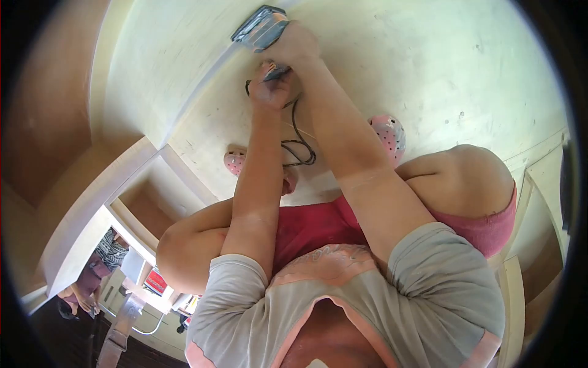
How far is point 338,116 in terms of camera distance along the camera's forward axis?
23.3 cm

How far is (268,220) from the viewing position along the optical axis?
1.031 ft

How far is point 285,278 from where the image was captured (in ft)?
0.763

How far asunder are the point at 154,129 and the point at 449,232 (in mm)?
827

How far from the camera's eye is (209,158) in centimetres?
68.5

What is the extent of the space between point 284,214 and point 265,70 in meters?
0.319

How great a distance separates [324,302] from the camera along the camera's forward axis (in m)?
0.164

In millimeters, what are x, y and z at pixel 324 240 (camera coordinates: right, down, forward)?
(67, 100, 334)

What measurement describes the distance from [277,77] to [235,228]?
0.314 m

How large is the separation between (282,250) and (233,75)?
45.7 cm

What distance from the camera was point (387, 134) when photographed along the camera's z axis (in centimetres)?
37.3

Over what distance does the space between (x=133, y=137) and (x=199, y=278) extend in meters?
0.771

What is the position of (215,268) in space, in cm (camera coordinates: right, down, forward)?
(-10.9, 12.4, 25.0)

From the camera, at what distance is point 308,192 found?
61.5 cm

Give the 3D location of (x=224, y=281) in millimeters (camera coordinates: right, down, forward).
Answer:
(-86, 130, 223)

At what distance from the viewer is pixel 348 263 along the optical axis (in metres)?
0.220

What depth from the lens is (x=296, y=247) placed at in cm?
34.3

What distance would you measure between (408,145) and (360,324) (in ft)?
1.444
